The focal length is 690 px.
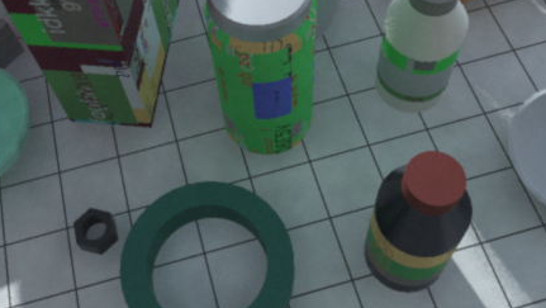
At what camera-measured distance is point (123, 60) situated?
1.396 feet

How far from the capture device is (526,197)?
47.6 cm

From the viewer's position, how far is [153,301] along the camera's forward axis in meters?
0.43

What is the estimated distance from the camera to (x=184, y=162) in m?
0.49

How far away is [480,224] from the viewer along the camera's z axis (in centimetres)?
46.9

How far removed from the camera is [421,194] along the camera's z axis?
13.83 inches

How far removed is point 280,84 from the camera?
16.03 inches
